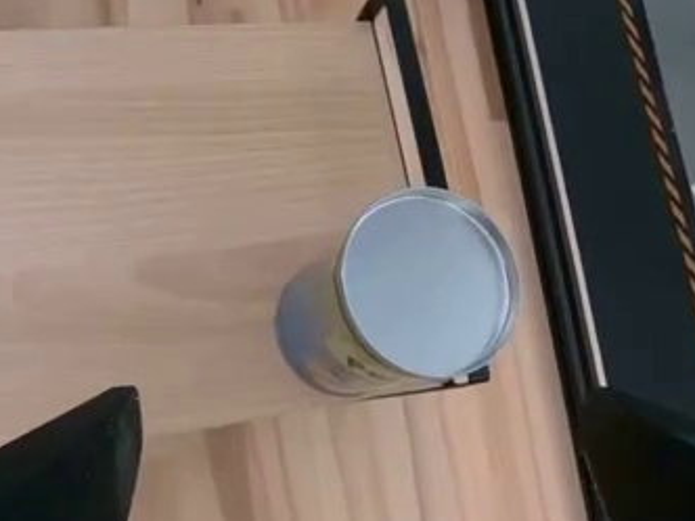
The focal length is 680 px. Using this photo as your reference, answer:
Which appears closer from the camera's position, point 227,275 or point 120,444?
point 120,444

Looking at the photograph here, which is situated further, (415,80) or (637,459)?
(415,80)

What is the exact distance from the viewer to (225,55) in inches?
13.53

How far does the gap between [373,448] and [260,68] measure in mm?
264

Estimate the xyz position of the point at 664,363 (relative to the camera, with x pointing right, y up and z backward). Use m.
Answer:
(0.727, -0.237, -1.586)

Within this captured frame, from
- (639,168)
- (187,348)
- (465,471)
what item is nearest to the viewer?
(187,348)

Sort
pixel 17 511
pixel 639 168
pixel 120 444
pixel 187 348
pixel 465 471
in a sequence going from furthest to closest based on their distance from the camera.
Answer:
pixel 639 168 > pixel 465 471 > pixel 187 348 > pixel 120 444 > pixel 17 511

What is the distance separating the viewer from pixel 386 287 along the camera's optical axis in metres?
0.231

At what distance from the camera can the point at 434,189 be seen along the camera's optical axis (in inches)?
9.70

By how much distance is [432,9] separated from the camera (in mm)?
582

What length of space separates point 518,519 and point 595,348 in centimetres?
14.5

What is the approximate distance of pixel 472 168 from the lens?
1.818ft

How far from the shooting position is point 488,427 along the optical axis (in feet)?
1.636

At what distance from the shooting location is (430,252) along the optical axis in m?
0.240

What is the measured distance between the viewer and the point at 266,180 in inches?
13.17

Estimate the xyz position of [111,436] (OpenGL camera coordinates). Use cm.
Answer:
(-3.2, -2.4, -8.8)

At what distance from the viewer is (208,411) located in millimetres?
298

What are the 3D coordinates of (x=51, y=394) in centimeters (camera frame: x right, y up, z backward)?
(-12.5, -5.7, -27.8)

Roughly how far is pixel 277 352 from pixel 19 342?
0.112 m

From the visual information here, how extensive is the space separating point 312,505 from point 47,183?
26.8 centimetres

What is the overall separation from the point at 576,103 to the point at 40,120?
5.191 ft

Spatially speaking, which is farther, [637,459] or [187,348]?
[187,348]

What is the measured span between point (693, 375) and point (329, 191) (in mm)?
1531
